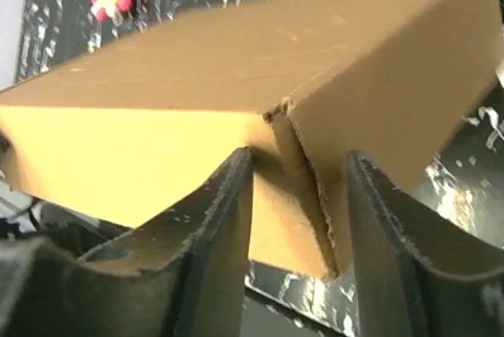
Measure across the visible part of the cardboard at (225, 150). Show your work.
Real size ~ 25.8 cm
Opposite edges: (23, 189), (477, 102)
Size in pixels = sqrt((477 - 23)**2 + (189 - 102)**2) = 462 px
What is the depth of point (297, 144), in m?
0.141
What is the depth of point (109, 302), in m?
0.046
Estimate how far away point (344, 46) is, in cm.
17.5
